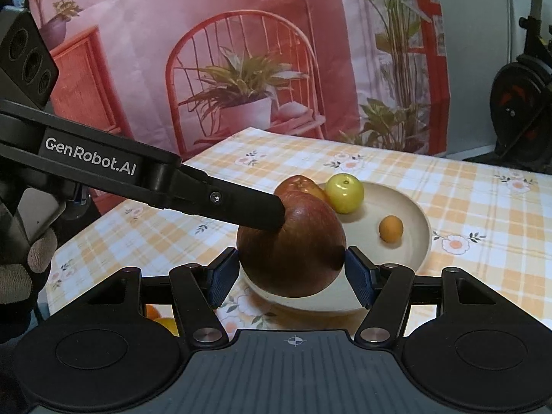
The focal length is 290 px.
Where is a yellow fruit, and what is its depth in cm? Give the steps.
Location: (390, 227)
Opposite edges: (391, 215), (391, 243)
Span in pixels = 243 - 215 = 28 px
Physical span: about 2.8 cm
Distance from the camera = focal length * physical span / span in pixels = 290 * 2.8 / 28 = 29.0 cm
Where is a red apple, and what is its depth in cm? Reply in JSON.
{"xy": [297, 260], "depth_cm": 12.9}
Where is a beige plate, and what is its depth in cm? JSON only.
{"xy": [382, 201], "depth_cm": 32.7}
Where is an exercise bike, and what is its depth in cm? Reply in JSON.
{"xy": [522, 94], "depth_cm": 88.0}
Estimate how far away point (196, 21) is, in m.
0.597
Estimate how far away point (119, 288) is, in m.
0.072
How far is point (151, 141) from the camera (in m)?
0.700
